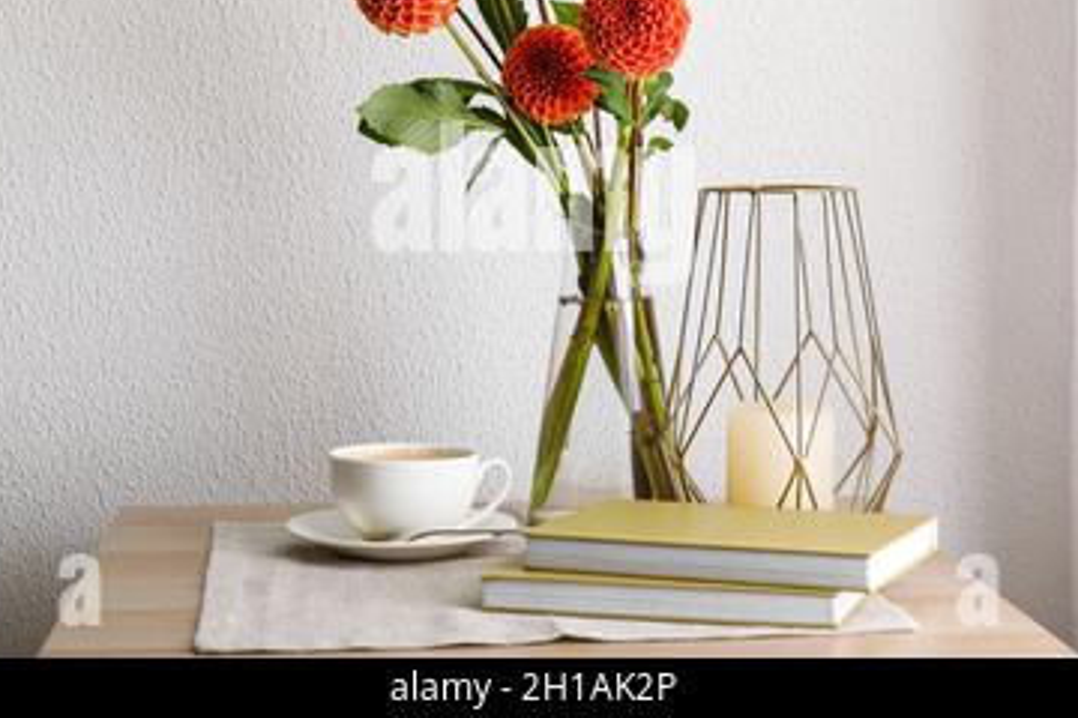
**width check, the metal wire candle holder @ <789, 333> vs 0.1 meters: is it wider**
yes

**Bigger object, the metal wire candle holder @ <789, 333> or the beige linen placemat? answer pls
Answer in a sentence.**
The beige linen placemat wins.

**How long do you think the white coffee cup is? Tell me briefly.**
Probably 0.11 meters.

